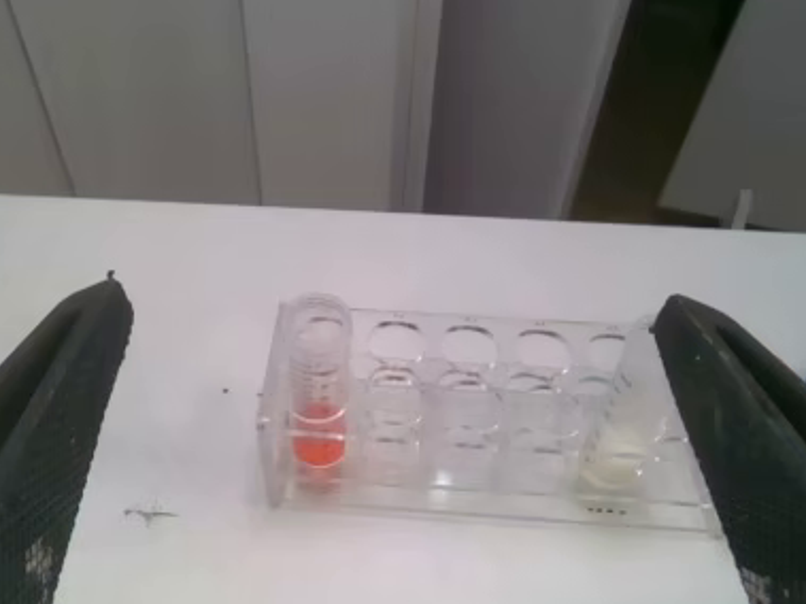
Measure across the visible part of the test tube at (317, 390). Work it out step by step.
Real span ≈ 2.8 cm
Edges: (290, 390), (347, 390)
Span in pixels = 347 - 290 = 57 px
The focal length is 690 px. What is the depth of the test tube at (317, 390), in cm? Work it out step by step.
Distance = focal length * real span / span in pixels = 690 * 2.8 / 57 = 33.9 cm
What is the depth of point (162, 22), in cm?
112.3
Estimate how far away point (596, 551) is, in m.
0.343
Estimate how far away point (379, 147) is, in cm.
99.3
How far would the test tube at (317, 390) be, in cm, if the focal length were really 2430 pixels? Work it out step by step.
Distance = focal length * real span / span in pixels = 2430 * 2.8 / 57 = 119.4 cm
